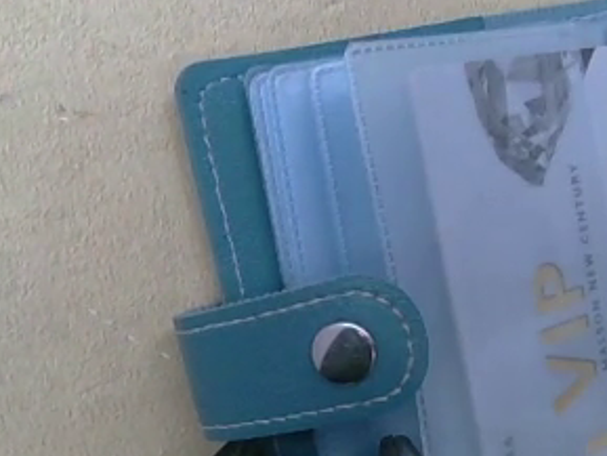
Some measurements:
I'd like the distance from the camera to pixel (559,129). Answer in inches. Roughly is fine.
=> 6 in.
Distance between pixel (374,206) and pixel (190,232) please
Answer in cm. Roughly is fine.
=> 3 cm.
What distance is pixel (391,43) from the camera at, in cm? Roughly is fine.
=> 14 cm.
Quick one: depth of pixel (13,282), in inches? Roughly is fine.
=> 6 in.
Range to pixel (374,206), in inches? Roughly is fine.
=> 5 in.
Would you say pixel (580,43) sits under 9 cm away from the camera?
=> No.
